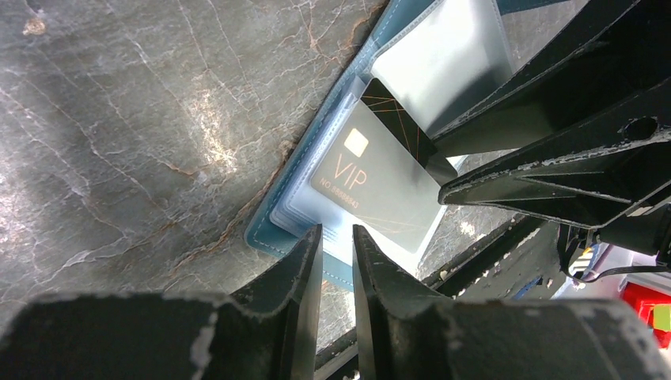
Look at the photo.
Measured in 3D, the distance from the surface at (624, 142) to the surface at (203, 157) is 149 mm.
Measured in 3D, the distance from the surface at (437, 137) to the surface at (599, 45) is 75 mm.
Measured in 3D, the distance from the surface at (604, 288) to the surface at (456, 279) is 480 mm.
